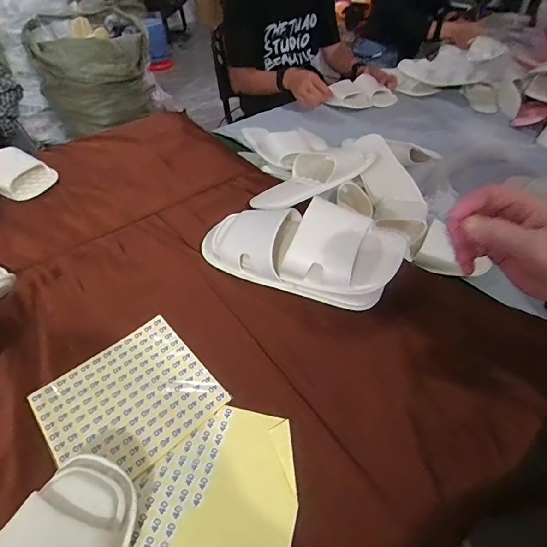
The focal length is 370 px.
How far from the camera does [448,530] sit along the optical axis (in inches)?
12.63

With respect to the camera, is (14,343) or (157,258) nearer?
(14,343)

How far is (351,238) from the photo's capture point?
47.3 centimetres

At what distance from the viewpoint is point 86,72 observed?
2230mm

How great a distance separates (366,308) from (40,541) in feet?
1.287

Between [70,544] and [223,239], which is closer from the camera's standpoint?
[70,544]

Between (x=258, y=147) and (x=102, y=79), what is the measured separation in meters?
1.992

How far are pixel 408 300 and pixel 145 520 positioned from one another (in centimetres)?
37.2

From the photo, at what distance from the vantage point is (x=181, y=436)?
0.383 metres

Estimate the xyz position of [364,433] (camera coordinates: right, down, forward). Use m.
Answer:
(0.094, 0.164, 0.377)

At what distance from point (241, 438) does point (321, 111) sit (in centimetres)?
115.2

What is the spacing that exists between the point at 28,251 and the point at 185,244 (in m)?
0.257

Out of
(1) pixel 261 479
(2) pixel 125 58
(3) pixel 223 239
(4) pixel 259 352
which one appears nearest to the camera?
(1) pixel 261 479

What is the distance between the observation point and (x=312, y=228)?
18.57 inches

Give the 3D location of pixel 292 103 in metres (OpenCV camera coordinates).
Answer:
(0.063, -0.575, 1.240)

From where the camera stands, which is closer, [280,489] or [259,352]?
[280,489]

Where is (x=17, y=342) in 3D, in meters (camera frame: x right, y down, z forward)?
(-0.329, 0.089, 0.472)

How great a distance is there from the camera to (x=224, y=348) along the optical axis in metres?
0.453

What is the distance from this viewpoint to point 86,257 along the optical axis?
1.924 ft

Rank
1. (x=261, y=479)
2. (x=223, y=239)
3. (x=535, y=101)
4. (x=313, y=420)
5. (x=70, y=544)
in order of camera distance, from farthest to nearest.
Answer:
(x=535, y=101), (x=223, y=239), (x=313, y=420), (x=261, y=479), (x=70, y=544)

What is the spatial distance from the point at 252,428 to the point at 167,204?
1.475 ft

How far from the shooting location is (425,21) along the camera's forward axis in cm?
170.8

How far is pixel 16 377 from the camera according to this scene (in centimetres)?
43.5
